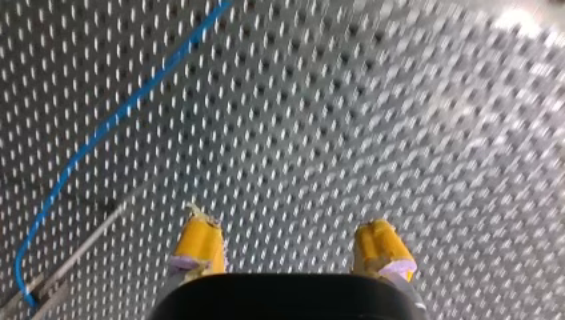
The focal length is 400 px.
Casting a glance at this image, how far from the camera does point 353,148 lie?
13.58 inches

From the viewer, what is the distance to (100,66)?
1.141ft

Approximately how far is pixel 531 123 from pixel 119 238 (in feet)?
1.318

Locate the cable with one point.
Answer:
(100, 134)

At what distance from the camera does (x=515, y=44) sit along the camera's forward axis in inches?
11.35

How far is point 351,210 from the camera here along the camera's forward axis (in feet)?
1.219

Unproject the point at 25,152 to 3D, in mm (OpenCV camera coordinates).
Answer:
(-257, -18, 401)

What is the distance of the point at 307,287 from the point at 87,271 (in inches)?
17.69

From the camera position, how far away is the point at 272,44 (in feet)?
1.037

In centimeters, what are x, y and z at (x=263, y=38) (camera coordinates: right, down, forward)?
(-1.6, -10.4, 31.4)

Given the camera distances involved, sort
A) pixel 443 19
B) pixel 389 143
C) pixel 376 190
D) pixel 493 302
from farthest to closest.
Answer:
pixel 493 302 → pixel 376 190 → pixel 389 143 → pixel 443 19

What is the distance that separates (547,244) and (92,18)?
0.434m

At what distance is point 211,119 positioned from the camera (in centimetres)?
35.5

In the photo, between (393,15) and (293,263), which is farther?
(293,263)

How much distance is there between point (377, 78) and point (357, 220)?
13.4 cm

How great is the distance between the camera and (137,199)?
15.96 inches

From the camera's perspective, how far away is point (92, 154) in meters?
0.389
